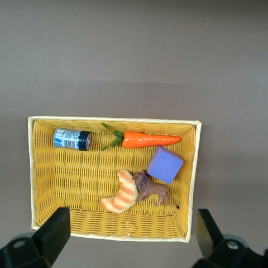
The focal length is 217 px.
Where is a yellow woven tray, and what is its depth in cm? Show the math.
Pixel: (43, 184)
Endpoints: (30, 176), (194, 181)
Apparent size = √((194 - 30)² + (181 - 176)²) = 164 px
True size ≈ 38.2 cm
Distance from the camera = focal length × true size / apparent size = 217 × 38.2 / 164 = 50.5 cm
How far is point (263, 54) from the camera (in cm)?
51.5
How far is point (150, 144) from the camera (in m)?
0.525
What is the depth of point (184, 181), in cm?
51.9
